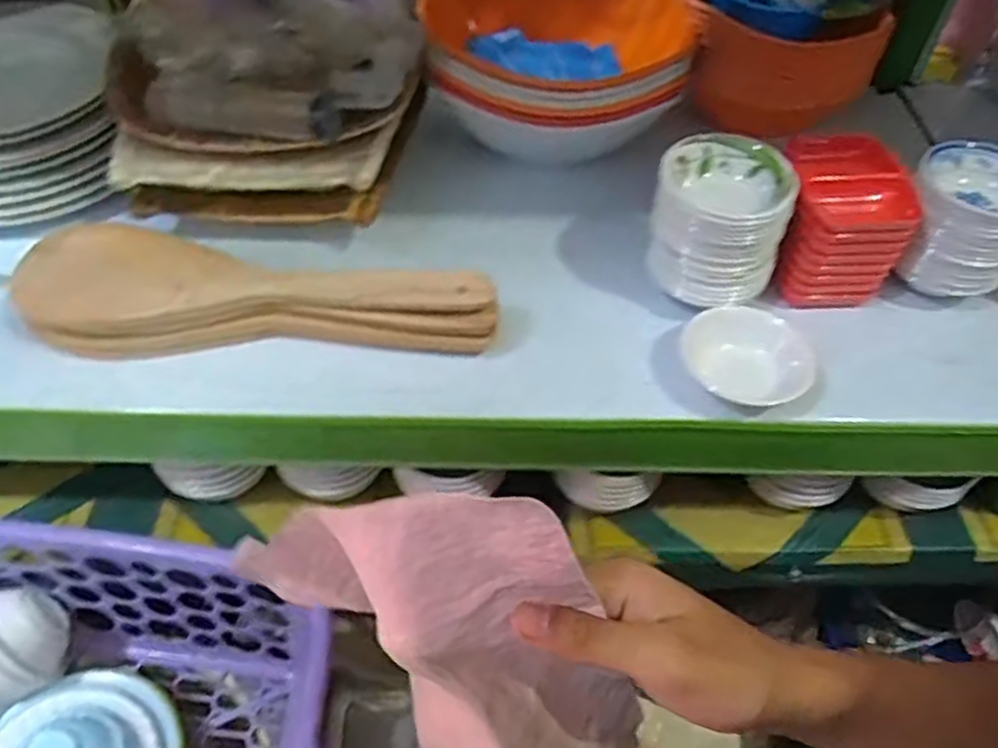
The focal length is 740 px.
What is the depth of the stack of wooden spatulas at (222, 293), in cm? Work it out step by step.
Edge pixels: (9, 290), (496, 290)
Physical size ≈ 33.5 cm
Apparent size = 496 - 9 = 487 px
Depth = focal length * physical size / apparent size = 740 * 33.5 / 487 = 50.9 cm
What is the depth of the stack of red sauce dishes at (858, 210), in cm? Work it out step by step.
Edge pixels: (849, 133), (849, 306)
Physical size ≈ 12.7 cm
Apparent size = 306 - 133 = 173 px
Depth = focal length * physical size / apparent size = 740 * 12.7 / 173 = 54.3 cm
